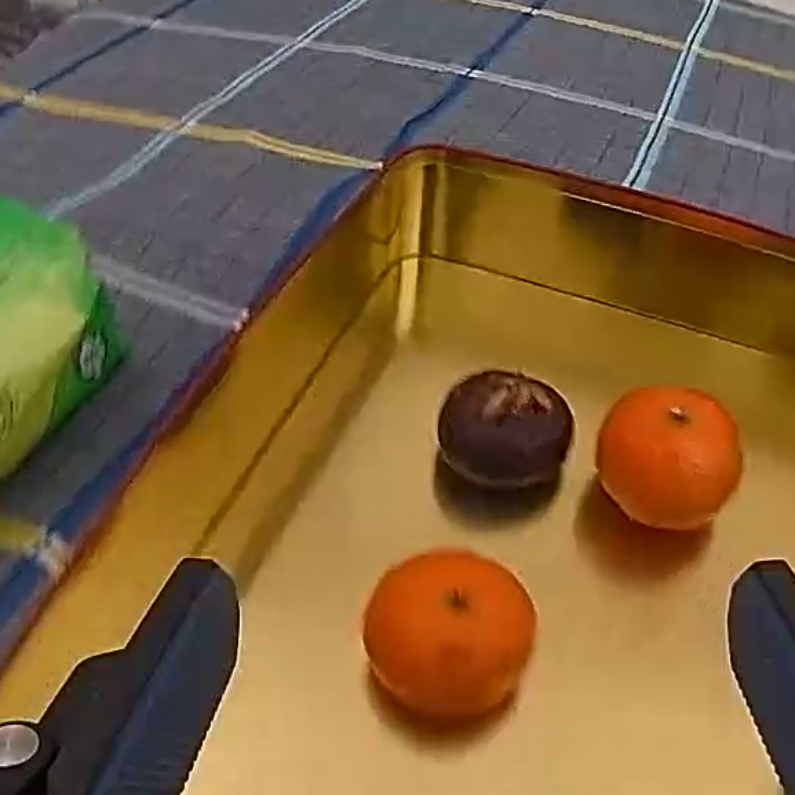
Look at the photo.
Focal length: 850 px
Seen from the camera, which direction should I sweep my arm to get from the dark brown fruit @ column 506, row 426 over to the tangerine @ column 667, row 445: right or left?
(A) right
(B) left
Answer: A
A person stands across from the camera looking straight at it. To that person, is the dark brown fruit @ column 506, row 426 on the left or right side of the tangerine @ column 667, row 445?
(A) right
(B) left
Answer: A
